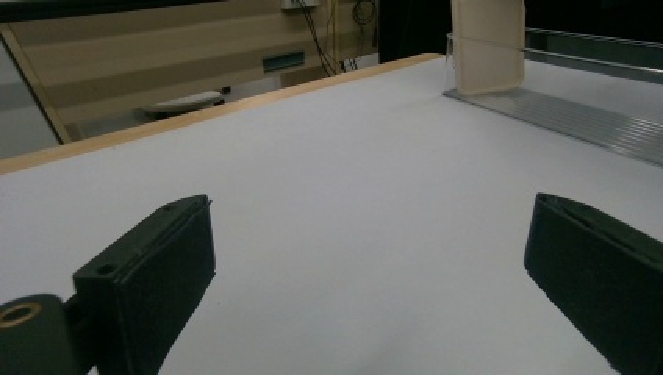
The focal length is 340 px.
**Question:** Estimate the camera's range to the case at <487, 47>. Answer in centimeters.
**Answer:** 38.4 centimeters

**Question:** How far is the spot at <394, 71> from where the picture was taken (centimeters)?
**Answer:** 53.6 centimeters

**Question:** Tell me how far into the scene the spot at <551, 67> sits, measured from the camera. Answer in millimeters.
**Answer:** 400 millimeters

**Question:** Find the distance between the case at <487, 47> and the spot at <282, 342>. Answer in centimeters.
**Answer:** 38.0 centimeters

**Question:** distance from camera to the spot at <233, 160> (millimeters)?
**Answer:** 319 millimeters

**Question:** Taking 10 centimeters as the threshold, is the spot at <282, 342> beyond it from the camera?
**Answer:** Yep

